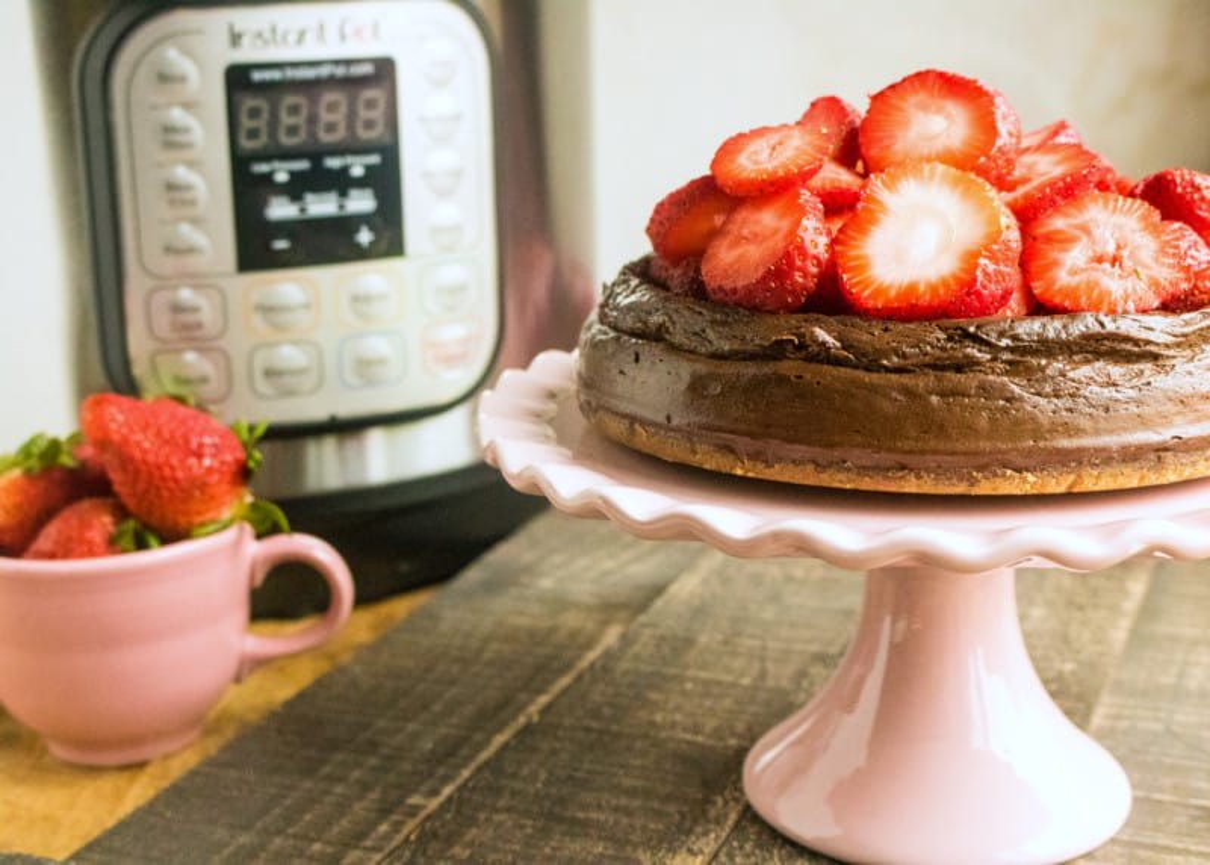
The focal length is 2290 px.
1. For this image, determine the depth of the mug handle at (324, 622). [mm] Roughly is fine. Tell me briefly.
Estimated at 708 mm.
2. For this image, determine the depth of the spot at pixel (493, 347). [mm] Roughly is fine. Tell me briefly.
Estimated at 792 mm.
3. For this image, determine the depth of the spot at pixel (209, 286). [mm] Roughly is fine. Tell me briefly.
Estimated at 737 mm.
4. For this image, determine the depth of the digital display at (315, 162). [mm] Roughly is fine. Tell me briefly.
Estimated at 737 mm.
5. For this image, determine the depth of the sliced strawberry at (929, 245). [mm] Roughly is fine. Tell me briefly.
Estimated at 567 mm.
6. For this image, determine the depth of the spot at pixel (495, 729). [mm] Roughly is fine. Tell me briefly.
Estimated at 684 mm.
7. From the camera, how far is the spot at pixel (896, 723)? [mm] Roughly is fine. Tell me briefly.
Approximately 632 mm.
